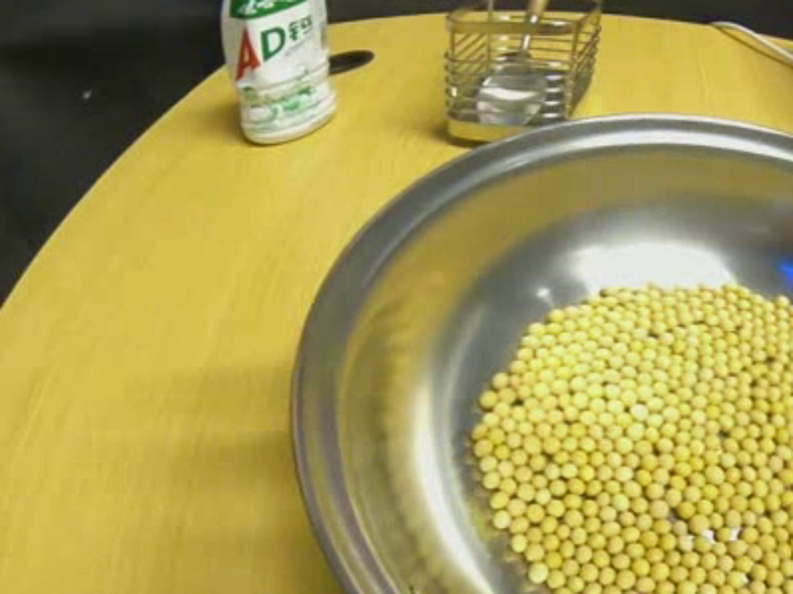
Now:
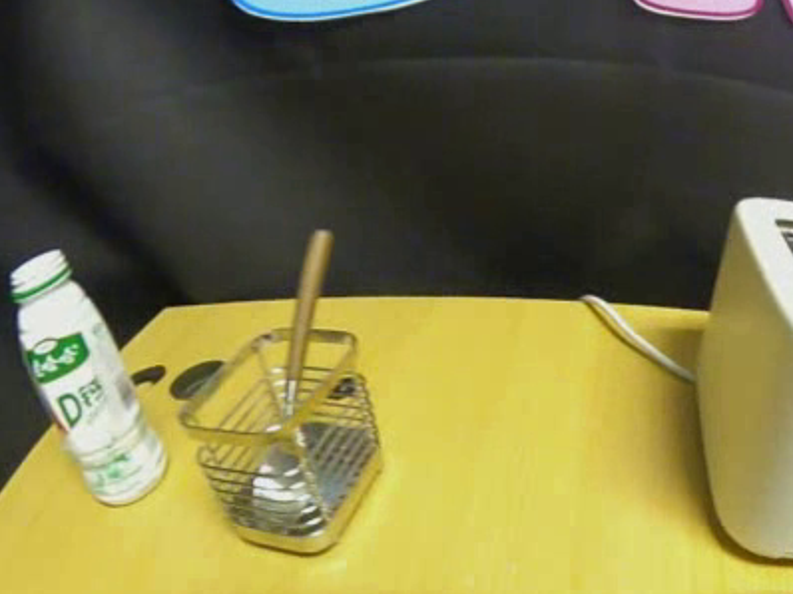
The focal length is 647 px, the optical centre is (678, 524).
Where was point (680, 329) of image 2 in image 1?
out of view
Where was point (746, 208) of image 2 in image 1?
out of view
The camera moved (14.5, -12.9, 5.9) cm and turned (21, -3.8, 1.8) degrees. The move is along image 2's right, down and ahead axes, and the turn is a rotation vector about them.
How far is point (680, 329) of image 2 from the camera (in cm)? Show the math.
Match in image 1: out of view, so can't triangulate
Estimated depth ≈ 54.1 cm
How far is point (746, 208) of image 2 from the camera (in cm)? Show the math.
Match in image 1: out of view, so can't triangulate
Estimated depth ≈ 35.9 cm
